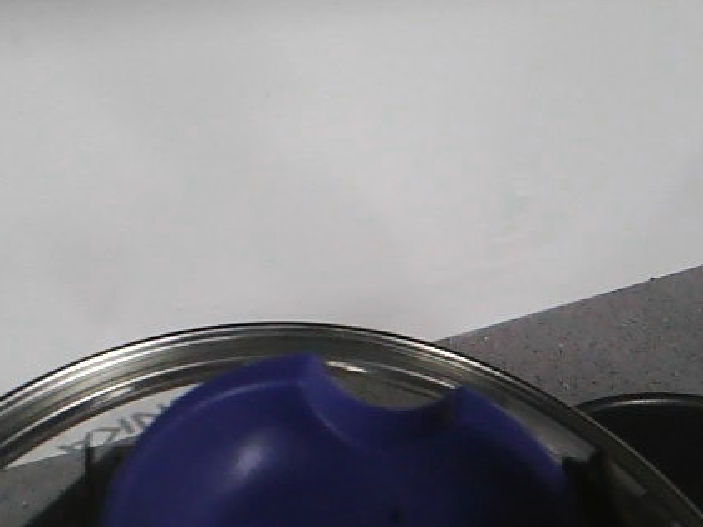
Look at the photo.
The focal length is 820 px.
The photo places the point at (x=517, y=336) at a depth of 54.3 centimetres.
The point at (x=555, y=356) lies at roughly 52.9 centimetres from the camera.
The camera's distance to the point at (x=261, y=190) comes out to 40.7 centimetres.
Between the point at (x=261, y=190) and the point at (x=341, y=128), the distance is 5.0 centimetres.
The vector from the point at (x=555, y=356) to the point at (x=517, y=336) has a length of 2.8 centimetres.
Measured in 3D, the distance from the point at (x=575, y=271) to the point at (x=241, y=92) is 28.9 centimetres.
As for the point at (x=575, y=271) and the point at (x=341, y=128), the farther away is the point at (x=575, y=271).
As far as I can tell, the point at (x=241, y=92) is 37.3 centimetres from the camera.
